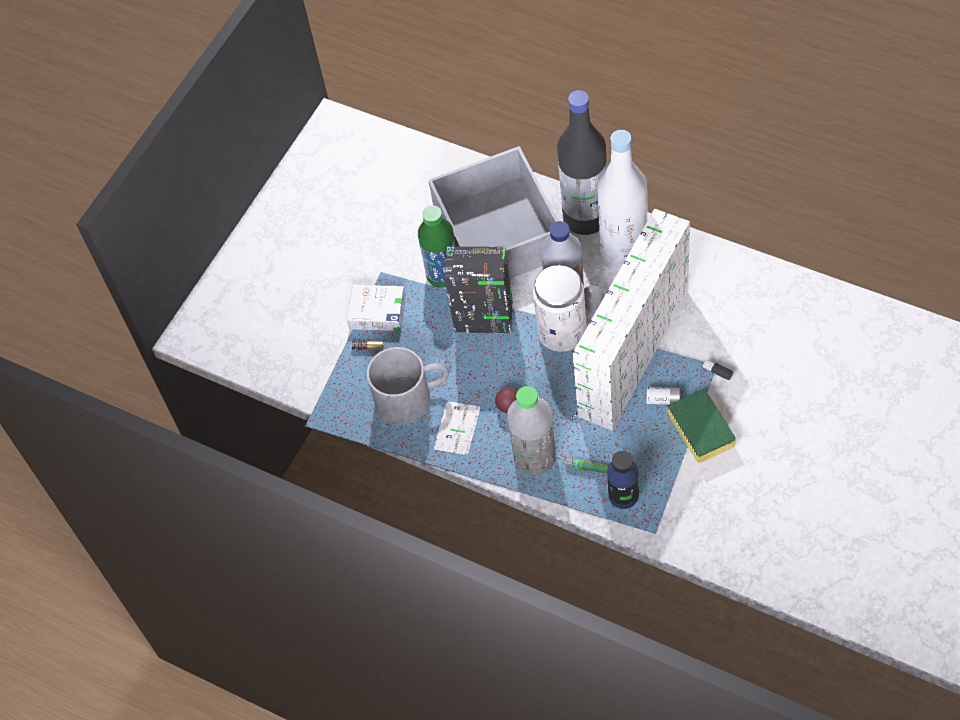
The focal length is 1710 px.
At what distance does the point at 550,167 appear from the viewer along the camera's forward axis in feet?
12.390

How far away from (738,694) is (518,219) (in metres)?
1.089

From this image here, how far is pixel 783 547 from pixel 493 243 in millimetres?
701

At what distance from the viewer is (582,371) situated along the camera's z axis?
249.0cm

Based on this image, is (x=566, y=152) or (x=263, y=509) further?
(x=566, y=152)

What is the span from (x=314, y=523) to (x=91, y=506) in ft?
1.899

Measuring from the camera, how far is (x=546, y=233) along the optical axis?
2707 mm

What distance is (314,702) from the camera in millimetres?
2954

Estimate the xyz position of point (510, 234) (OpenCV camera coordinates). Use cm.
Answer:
(5.0, -20.6, 280.6)

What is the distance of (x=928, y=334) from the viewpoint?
264.3 cm

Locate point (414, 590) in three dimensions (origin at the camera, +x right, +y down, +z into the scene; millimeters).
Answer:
(-84, 296, 2194)

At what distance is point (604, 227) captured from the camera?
2667mm

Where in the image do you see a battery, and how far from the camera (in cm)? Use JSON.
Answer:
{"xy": [367, 345], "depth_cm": 270.4}

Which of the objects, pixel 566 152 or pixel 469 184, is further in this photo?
pixel 469 184

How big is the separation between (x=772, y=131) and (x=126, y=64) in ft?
4.983

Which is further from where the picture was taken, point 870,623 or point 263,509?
point 870,623

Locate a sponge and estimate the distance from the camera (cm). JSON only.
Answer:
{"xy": [701, 426], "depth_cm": 256.2}

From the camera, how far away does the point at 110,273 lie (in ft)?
8.391

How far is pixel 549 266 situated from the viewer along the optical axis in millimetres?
2637
